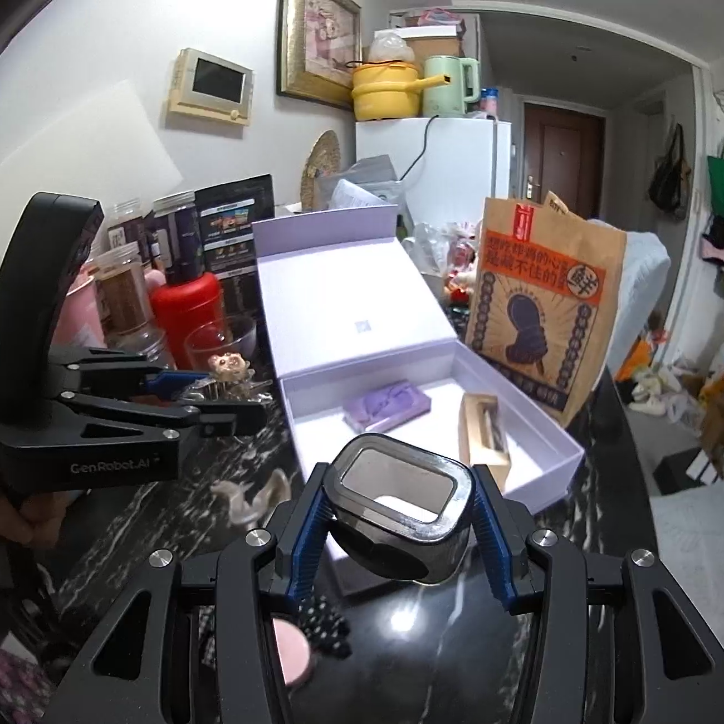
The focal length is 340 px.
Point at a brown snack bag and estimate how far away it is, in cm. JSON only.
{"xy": [549, 270], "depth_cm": 30.7}
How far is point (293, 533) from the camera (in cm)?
7.4
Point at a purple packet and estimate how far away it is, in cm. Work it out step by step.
Location: (385, 408)
Edge pixels: (348, 424), (421, 392)
Size in the image = sqrt((421 - 348)^2 + (424 - 392)^2) = 80 px
Real size: about 9.3 cm
Depth = focal length * real size / size in the image = 340 * 9.3 / 80 = 39.5 cm
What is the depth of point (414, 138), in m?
0.892
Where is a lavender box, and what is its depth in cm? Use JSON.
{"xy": [342, 338], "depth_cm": 39.5}
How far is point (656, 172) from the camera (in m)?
1.410
